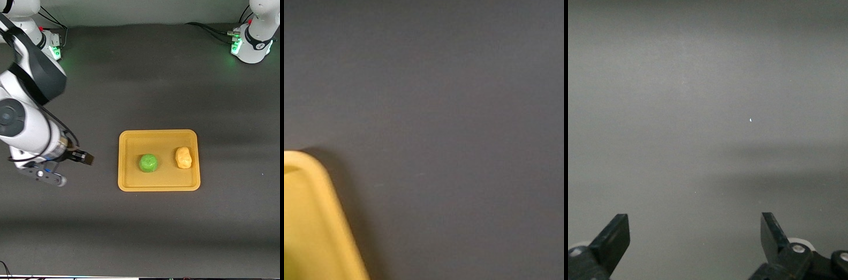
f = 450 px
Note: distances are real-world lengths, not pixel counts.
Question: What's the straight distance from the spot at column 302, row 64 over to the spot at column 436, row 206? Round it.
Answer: 0.19 meters

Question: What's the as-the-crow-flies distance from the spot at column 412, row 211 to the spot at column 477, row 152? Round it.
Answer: 0.09 meters

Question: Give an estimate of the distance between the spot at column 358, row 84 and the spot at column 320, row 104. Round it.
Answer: 0.04 meters

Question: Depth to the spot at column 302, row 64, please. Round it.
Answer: 0.44 meters

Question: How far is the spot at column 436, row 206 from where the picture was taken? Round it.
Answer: 0.45 meters

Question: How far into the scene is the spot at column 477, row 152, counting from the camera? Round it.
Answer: 0.44 meters

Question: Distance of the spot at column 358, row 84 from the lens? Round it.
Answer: 0.44 meters

